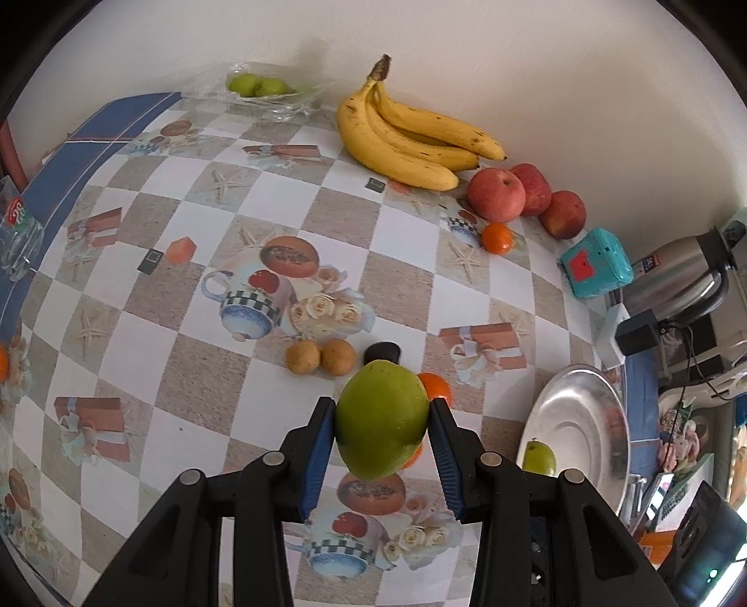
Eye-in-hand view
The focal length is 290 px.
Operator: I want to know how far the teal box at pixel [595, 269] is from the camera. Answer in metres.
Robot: From the lens, the teal box at pixel [595, 269] is about 0.293 m away.
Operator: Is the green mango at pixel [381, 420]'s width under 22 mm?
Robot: No
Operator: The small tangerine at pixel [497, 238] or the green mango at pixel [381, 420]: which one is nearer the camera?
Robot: Checking the small tangerine at pixel [497, 238] against the green mango at pixel [381, 420], the one with less depth is the green mango.
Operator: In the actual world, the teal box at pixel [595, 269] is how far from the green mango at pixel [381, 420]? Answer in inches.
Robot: In the real scene, the teal box at pixel [595, 269] and the green mango at pixel [381, 420] are separated by 14.2 in, point to point.
